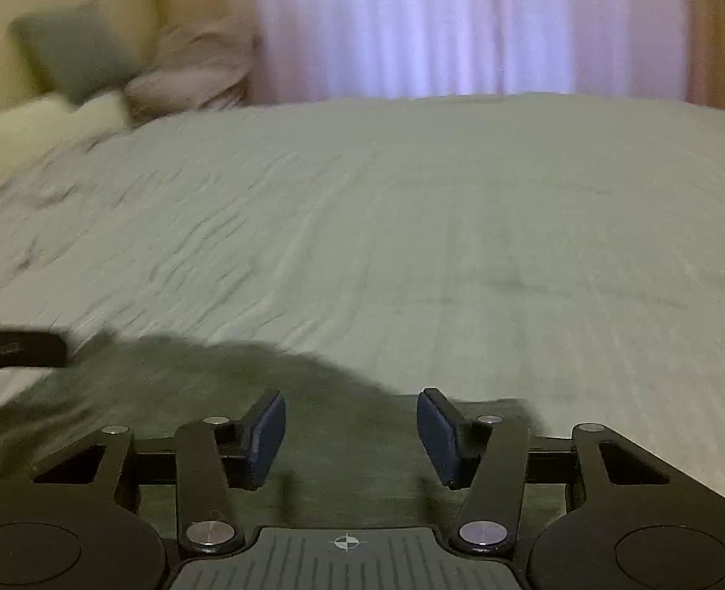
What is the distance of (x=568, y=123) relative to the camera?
2.834 ft

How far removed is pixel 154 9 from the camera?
5.851 ft

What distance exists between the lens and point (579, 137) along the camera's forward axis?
76.9 centimetres

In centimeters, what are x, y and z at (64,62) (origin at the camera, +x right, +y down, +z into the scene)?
(-99.8, -79.4, 119.5)

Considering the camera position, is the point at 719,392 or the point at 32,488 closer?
the point at 32,488

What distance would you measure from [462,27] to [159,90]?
1.227 meters

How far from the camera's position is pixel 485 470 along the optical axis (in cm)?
7.7

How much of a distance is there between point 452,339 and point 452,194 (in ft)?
0.967

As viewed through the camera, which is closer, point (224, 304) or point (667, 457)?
point (667, 457)

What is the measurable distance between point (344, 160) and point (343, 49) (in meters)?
1.365

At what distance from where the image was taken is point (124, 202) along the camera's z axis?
65.9 cm

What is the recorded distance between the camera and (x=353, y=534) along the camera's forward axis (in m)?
0.060

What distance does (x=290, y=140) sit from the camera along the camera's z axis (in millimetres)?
878

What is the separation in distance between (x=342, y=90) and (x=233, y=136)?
1071 mm

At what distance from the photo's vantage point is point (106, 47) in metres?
1.363

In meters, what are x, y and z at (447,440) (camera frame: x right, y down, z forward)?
(0.019, 0.033, 0.101)

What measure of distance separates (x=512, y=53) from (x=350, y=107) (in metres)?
0.982

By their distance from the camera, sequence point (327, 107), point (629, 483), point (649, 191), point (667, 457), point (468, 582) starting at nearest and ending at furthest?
point (468, 582), point (629, 483), point (667, 457), point (649, 191), point (327, 107)

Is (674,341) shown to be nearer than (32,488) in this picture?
No

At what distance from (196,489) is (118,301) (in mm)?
384

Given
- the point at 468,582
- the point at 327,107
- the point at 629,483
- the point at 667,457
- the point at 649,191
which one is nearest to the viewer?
the point at 468,582

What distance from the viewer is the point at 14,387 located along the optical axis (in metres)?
0.273

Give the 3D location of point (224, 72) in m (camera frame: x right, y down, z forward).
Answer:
(-0.559, -0.921, 1.712)
